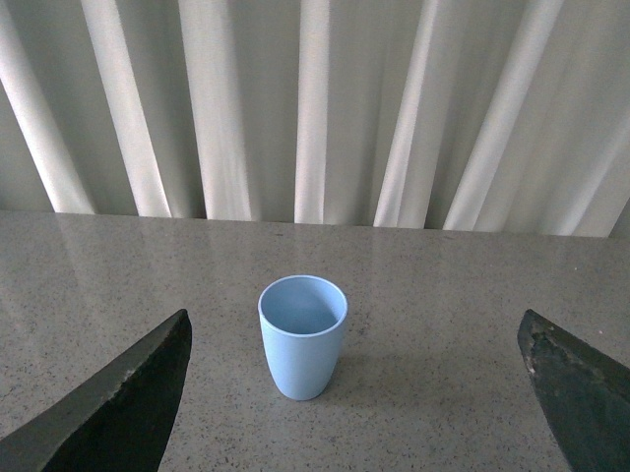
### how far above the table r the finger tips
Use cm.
26.4 cm

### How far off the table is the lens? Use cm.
33.6 cm

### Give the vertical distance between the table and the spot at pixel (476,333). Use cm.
0.0 cm

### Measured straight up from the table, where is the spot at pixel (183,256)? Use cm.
0.0 cm

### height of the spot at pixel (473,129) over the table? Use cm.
17.4 cm

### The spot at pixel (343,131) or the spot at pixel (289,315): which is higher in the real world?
the spot at pixel (343,131)

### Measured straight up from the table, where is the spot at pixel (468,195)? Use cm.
7.4 cm

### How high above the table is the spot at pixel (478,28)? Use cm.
30.9 cm

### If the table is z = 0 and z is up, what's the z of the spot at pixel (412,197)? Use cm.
6.4 cm

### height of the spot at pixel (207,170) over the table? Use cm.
9.6 cm

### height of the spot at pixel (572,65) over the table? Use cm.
27.2 cm

